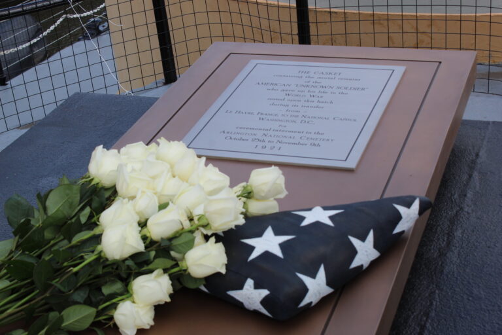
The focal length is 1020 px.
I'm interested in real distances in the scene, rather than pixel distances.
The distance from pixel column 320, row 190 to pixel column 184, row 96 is 60 cm.
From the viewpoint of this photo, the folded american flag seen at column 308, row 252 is 156 cm away.
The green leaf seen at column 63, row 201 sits 152 cm from the camera.
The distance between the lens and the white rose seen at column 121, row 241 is 140 cm.
